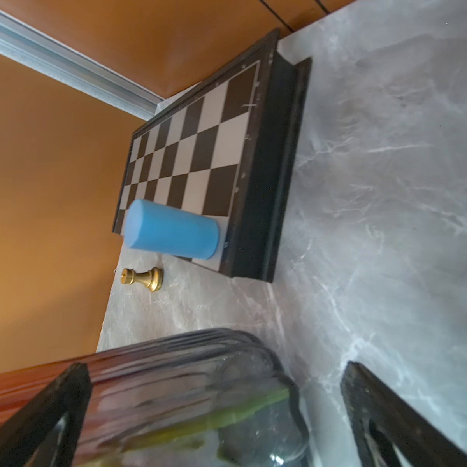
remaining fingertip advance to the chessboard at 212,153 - 15.3 centimeters
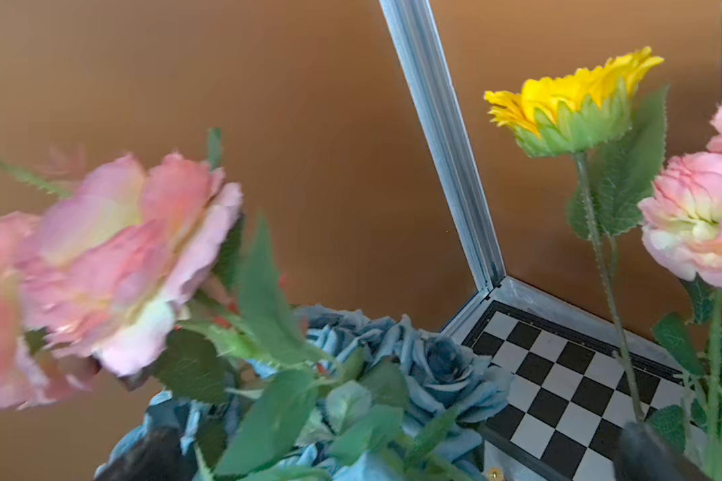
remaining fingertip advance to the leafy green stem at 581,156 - 16.6 centimeters
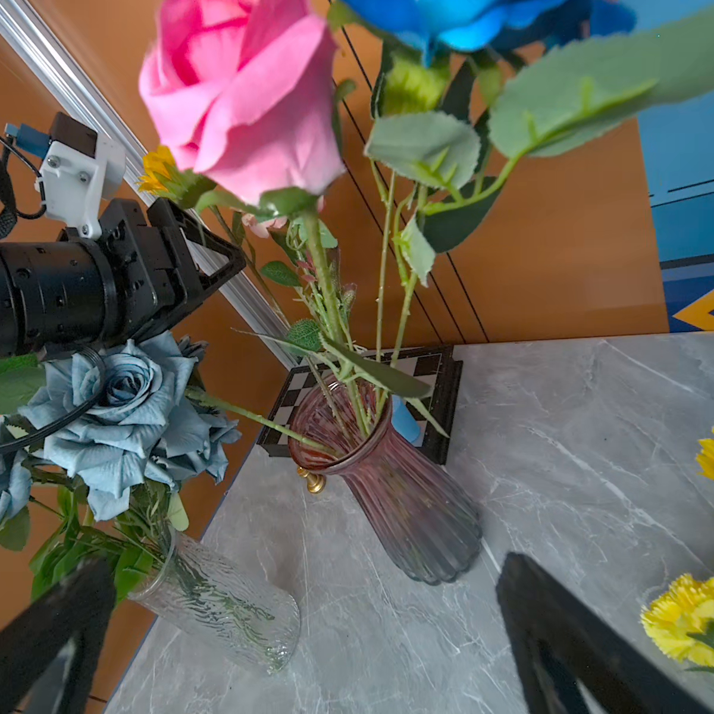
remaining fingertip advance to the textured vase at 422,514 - 19.4 centimeters
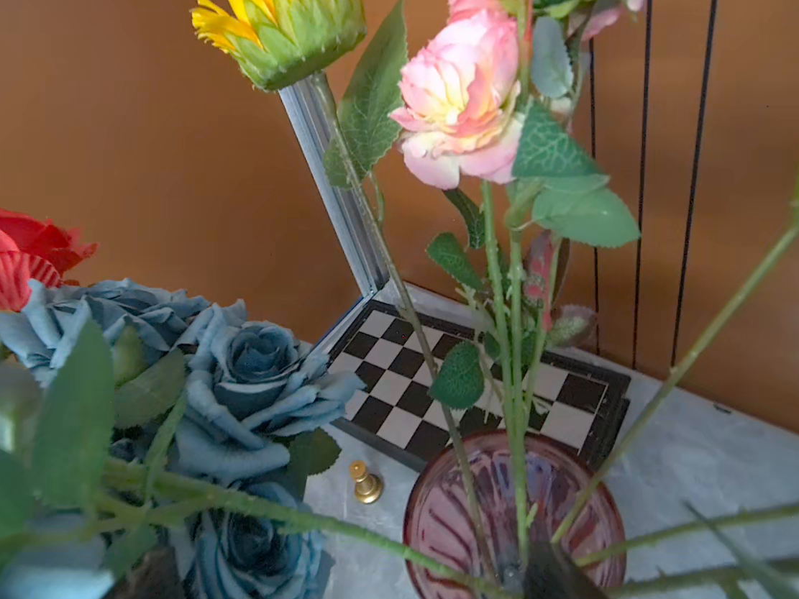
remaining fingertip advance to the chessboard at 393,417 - 33.9 centimeters
